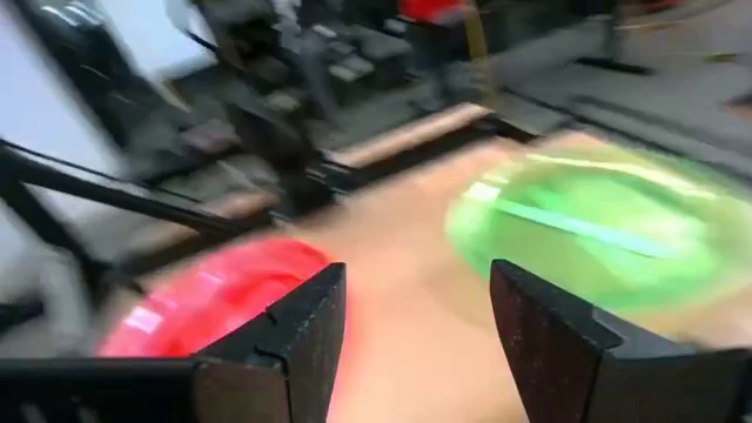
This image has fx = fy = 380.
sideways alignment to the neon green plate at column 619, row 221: right 0.133 metres
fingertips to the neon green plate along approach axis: 0.119 metres
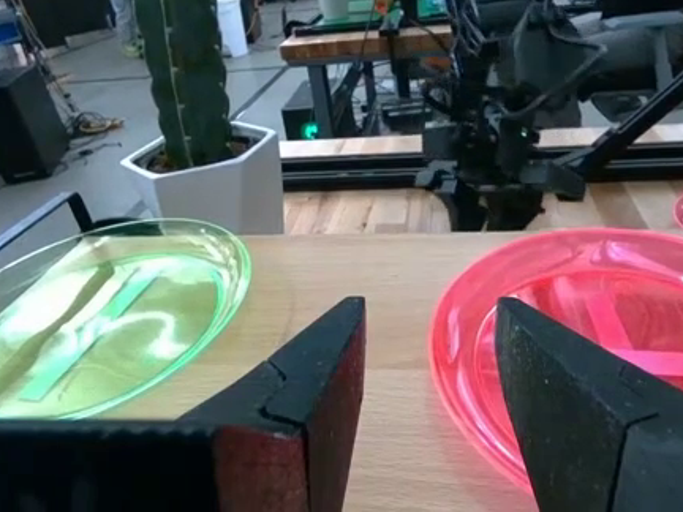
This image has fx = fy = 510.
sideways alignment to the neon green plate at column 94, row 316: left 0.169 metres
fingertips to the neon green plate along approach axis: 0.143 metres
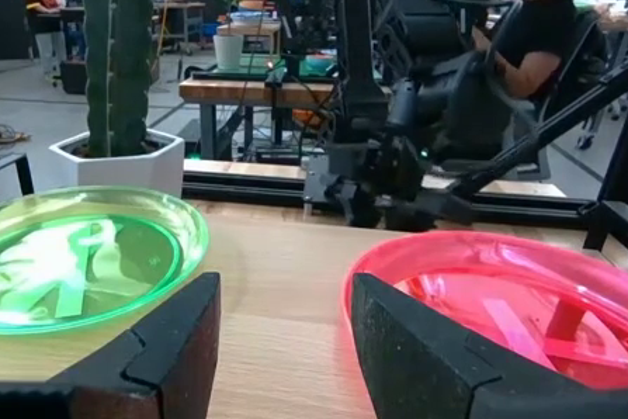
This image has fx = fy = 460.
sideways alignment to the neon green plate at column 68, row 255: left 0.124 metres
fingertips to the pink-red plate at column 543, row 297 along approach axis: 0.113 metres
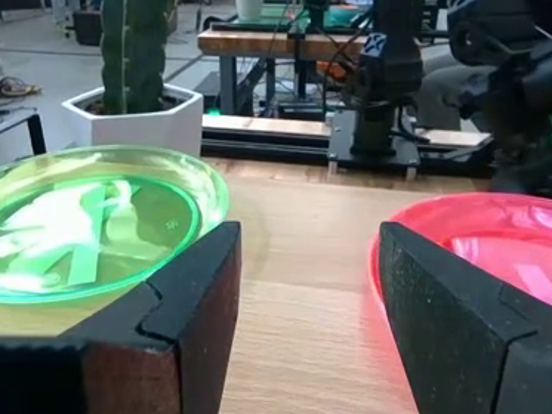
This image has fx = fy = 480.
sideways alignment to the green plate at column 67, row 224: left 0.130 metres
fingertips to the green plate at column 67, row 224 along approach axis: 0.151 metres
